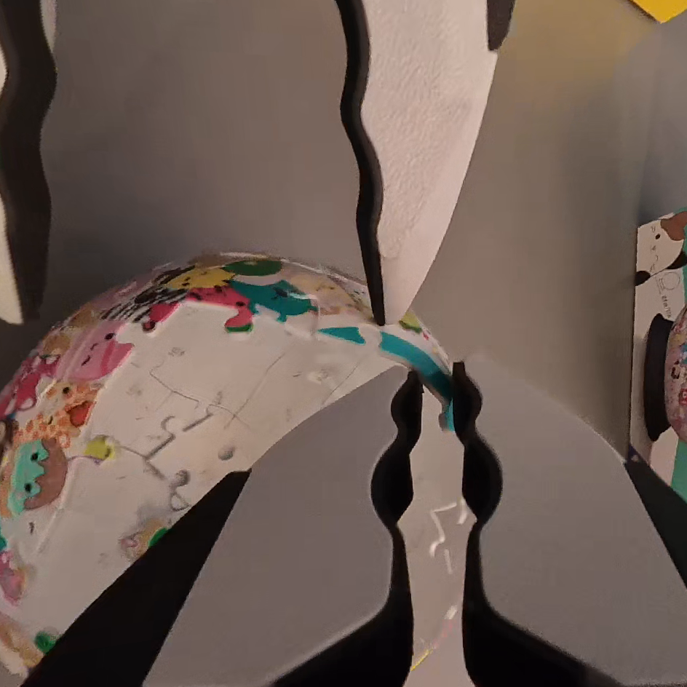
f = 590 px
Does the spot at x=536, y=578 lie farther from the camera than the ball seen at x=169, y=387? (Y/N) N
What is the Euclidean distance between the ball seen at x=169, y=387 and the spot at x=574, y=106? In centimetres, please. 36.1 centimetres
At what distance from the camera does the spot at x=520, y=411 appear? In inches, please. 4.1 inches
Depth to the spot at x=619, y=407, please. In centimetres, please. 34.4 centimetres
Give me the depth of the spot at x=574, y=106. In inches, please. 15.0 inches
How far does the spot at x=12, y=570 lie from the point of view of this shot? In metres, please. 0.120 metres
